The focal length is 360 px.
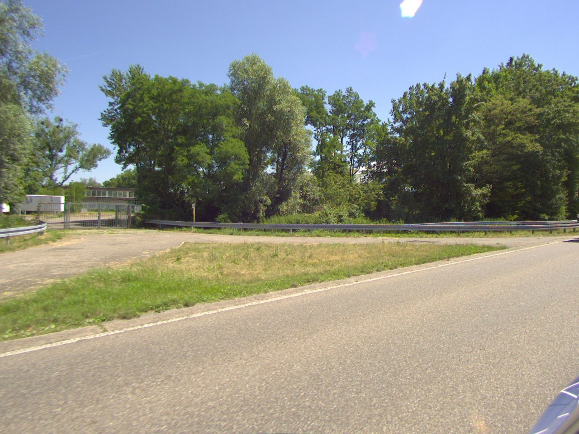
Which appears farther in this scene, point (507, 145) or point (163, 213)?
point (163, 213)

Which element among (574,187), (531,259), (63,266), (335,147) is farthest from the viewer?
(335,147)

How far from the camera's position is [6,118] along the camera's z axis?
62.6 ft

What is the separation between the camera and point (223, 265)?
7983 millimetres

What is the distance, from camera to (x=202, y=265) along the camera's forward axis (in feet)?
28.4

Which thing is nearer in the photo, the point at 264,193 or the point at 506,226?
the point at 506,226

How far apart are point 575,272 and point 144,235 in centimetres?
1991

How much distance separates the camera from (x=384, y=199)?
2551cm

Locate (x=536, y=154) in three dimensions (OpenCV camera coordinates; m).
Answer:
(19.25, -4.71, 28.28)

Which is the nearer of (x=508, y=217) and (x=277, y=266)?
(x=277, y=266)

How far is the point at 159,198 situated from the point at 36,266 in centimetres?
2548

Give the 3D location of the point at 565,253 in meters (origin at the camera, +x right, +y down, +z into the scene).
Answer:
(9.40, 1.21, 12.42)

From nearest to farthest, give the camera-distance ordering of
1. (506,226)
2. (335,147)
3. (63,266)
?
(63,266) → (506,226) → (335,147)

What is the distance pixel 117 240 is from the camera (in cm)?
1798

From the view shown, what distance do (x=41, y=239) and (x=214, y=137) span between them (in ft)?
64.0

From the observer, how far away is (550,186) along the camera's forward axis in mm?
28613

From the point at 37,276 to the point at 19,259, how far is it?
12.6 ft

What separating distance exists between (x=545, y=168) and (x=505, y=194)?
4.82 meters

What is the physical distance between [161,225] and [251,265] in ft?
77.8

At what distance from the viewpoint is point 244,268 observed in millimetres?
8729

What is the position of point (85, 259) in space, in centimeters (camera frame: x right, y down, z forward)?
(-642, 127, 1120)

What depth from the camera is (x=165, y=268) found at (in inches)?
309

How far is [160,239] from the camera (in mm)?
18603
